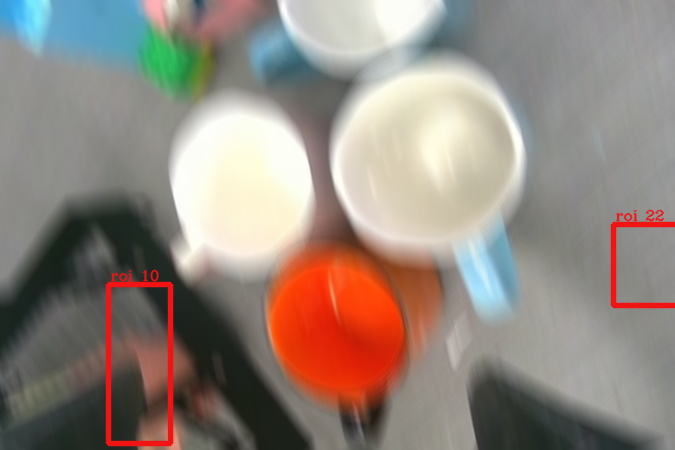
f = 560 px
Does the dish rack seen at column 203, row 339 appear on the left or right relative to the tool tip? left
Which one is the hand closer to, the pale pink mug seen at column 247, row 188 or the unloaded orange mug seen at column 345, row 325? pale pink mug
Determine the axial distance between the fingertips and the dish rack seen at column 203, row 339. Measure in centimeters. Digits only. 15.3
